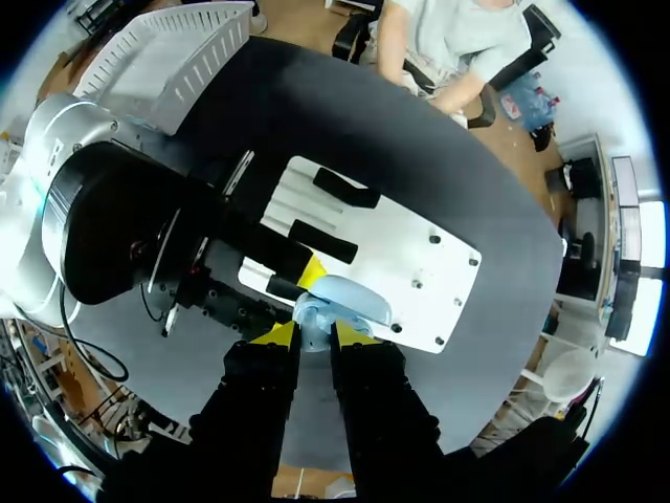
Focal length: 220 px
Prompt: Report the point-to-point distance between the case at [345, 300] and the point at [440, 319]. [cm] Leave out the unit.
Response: 23

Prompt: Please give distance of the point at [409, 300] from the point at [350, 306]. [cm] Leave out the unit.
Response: 18

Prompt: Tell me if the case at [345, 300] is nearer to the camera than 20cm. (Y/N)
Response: Y

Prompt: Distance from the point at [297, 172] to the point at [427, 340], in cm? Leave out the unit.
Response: 27

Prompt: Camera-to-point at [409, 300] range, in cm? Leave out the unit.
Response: 26

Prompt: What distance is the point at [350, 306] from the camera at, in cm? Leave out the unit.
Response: 11

